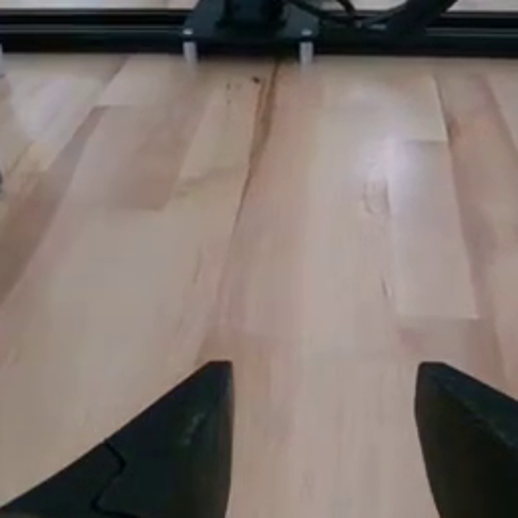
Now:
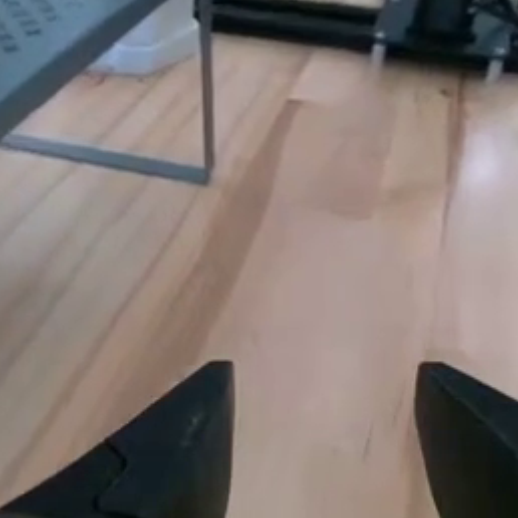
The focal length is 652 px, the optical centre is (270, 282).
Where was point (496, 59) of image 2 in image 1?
[305, 40]
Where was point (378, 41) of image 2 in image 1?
[187, 38]
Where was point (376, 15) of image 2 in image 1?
[187, 14]
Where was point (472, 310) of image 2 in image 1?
[262, 284]
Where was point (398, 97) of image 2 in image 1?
[209, 90]
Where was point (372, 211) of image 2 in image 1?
[168, 203]
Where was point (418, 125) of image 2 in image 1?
[226, 114]
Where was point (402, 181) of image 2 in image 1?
[203, 169]
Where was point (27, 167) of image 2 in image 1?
out of view
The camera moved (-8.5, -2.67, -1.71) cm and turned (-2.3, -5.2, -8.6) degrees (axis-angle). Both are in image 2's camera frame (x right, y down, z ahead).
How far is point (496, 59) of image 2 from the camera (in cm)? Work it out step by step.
Match in image 1: (305, 40)
Lens distortion: small
Without the rotation = (305, 40) rotated by (2.3, 5.2, 8.6) degrees = (405, 20)
Shift in x = 405 - 496 = -91 px
Pixels from centre = 405 - 270 = 135 px
Depth = (focal length * move right - pixels from centre * move ahead) / shift = (652 * (-8.5) - 135 * (-1.71)) / (-91) = (-5542 - (-230.85)) / (-91) = -5311.15 / (-91) = 58.4 cm
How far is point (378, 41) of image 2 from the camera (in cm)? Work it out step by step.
Match in image 1: (187, 38)
Lens distortion: small
Without the rotation = (187, 38) rotated by (2.3, 5.2, 8.6) degrees = (285, 4)
Shift in x = 285 - 378 = -93 px
Pixels from centre = 285 - 270 = 15 px
Depth = (focal length * move right - pixels from centre * move ahead) / shift = (652 * (-8.5) - 15 * (-1.71)) / (-93) = (-5542 - (-25.65)) / (-93) = -5516.35 / (-93) = 59.3 cm
